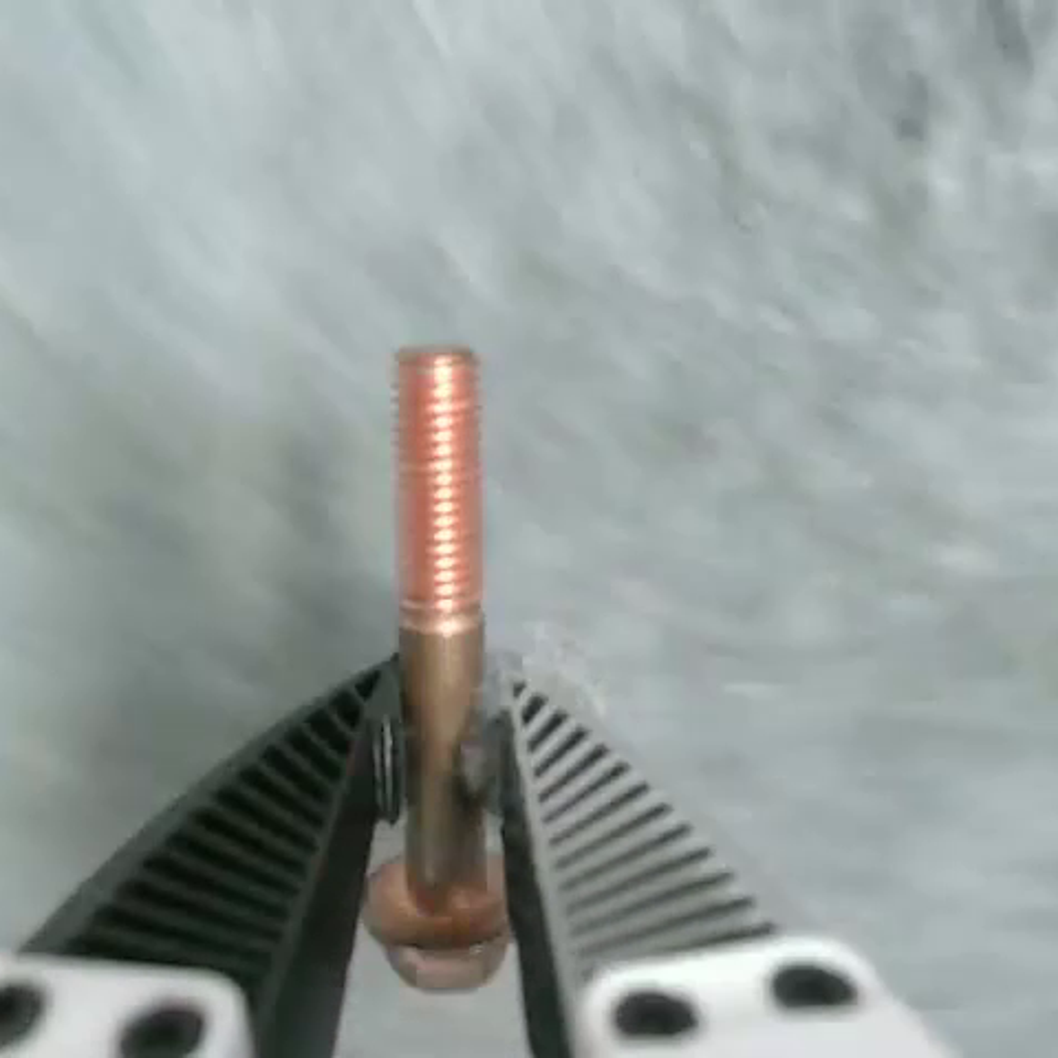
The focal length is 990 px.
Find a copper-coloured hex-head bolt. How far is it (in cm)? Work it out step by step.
Position in the image: (437, 915)
Opposite edges: (437, 347), (437, 986)
Size in the image = 986 − 347 = 639 px
Real size ≈ 8.1 cm
Distance from the camera = focal length × real size ÷ size in the image = 990 × 8.1 ÷ 639 = 12.5 cm
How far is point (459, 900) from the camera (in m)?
0.13
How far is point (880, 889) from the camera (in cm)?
16.2
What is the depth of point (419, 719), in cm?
12.3
